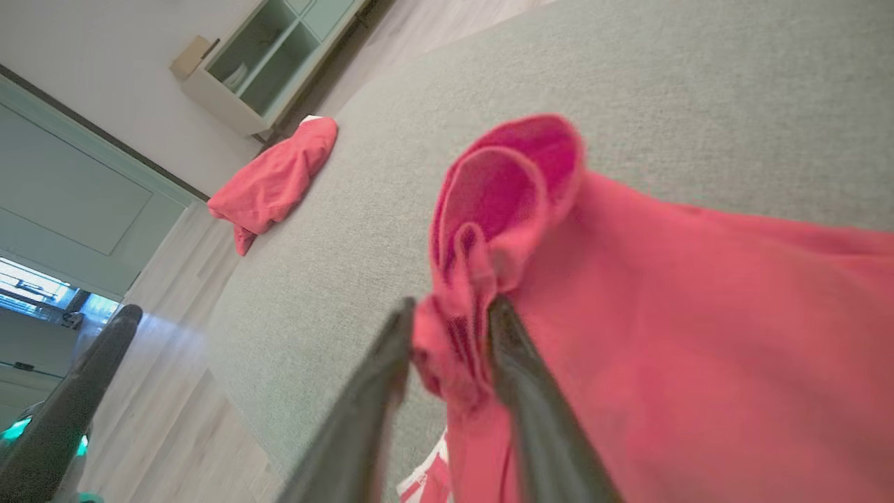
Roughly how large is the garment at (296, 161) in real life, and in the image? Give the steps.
True size ≈ 18.2 cm
Endpoints: (231, 222), (337, 125)
Size in the image = √((337 − 231)² + (222 − 125)²) = 144 px
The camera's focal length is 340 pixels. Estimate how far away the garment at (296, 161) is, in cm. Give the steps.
Depth = focal length × true size ÷ size in the image = 340 × 18.2 ÷ 144 = 43.0 cm
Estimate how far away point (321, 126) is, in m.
0.46
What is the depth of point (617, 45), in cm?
21.6
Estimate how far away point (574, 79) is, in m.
0.22
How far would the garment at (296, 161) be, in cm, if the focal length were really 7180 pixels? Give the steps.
Depth = focal length × true size ÷ size in the image = 7180 × 18.2 ÷ 144 = 907.5 cm
